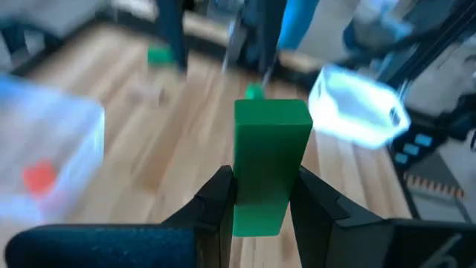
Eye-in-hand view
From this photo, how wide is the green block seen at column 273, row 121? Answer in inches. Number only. 1.0
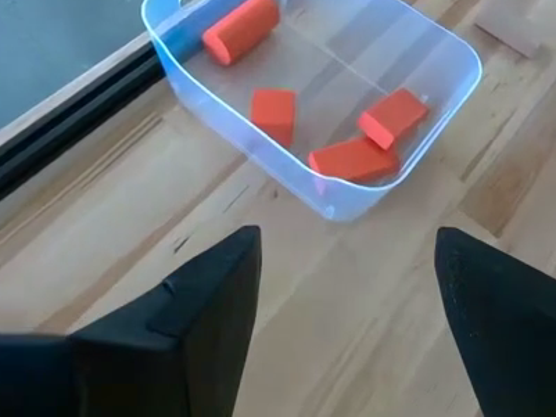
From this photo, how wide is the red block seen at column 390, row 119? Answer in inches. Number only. 1.3
